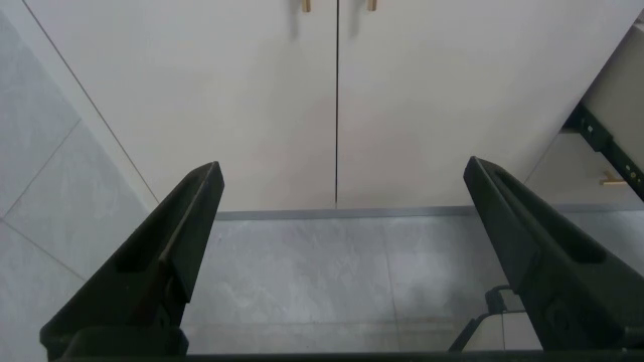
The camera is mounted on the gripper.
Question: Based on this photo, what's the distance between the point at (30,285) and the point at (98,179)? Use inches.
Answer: A string stretched from the point at (30,285) to the point at (98,179) would measure 8.8 in.

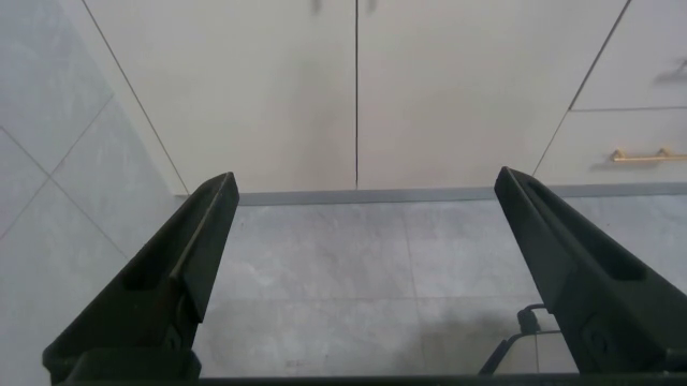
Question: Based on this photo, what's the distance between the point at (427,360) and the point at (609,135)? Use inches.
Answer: A string stretched from the point at (427,360) to the point at (609,135) would measure 25.1 in.

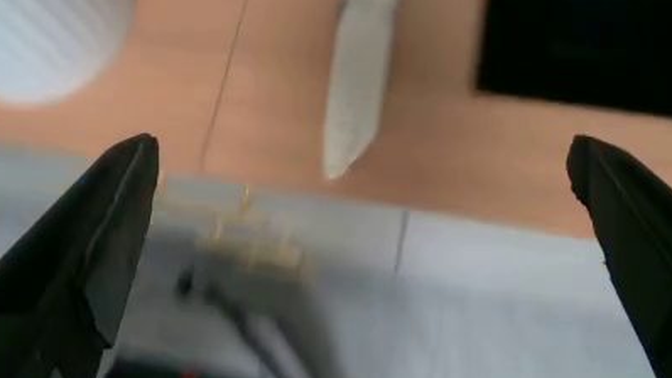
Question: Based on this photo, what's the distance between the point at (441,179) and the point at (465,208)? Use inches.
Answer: A string stretched from the point at (441,179) to the point at (465,208) would measure 1.1 in.

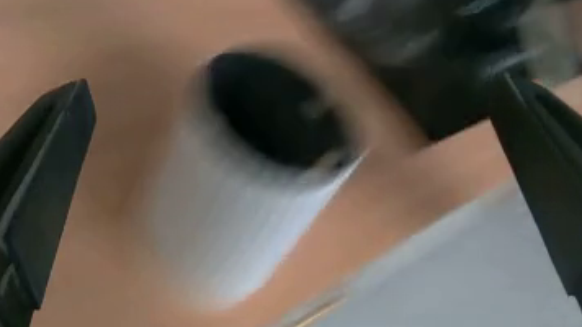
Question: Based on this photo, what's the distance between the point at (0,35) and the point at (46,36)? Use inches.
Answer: A string stretched from the point at (0,35) to the point at (46,36) would measure 2.1 in.

